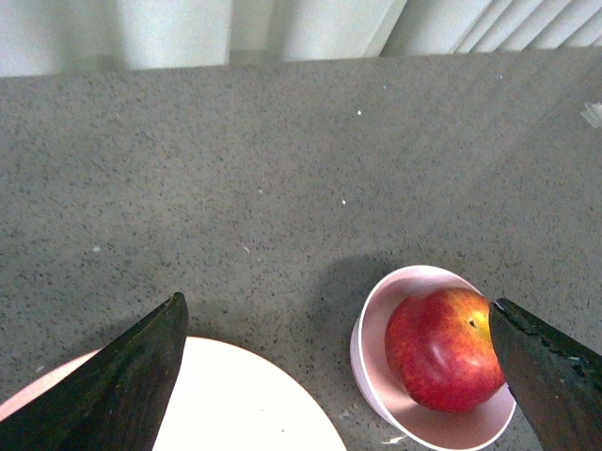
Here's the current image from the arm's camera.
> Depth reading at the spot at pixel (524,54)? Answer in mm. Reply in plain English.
Around 569 millimeters.
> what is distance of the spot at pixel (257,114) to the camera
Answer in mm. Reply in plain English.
The spot at pixel (257,114) sits about 374 millimeters away.
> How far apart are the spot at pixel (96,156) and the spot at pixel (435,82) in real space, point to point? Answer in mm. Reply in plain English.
About 399 millimeters apart.
